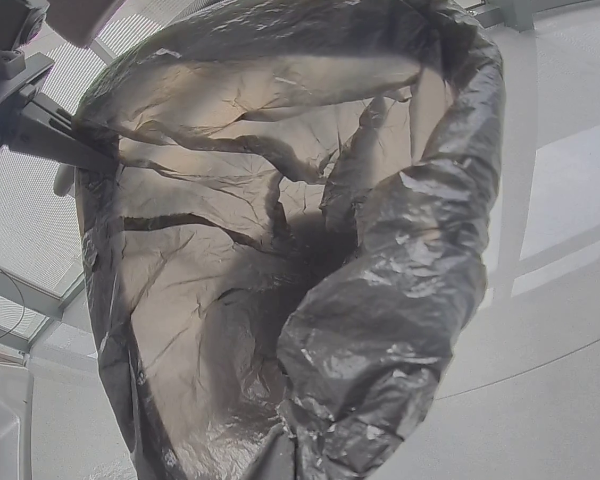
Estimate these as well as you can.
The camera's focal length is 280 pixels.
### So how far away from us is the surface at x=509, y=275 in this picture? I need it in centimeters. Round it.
About 35 centimeters

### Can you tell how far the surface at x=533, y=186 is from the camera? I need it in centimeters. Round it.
About 39 centimeters

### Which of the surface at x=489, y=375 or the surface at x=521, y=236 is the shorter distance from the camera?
The surface at x=489, y=375

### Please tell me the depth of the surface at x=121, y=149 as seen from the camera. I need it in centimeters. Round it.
About 16 centimeters

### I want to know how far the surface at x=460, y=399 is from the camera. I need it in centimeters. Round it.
About 30 centimeters

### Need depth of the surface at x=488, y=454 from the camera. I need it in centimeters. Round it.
About 24 centimeters

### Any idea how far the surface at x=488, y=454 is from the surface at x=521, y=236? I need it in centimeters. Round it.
About 32 centimeters

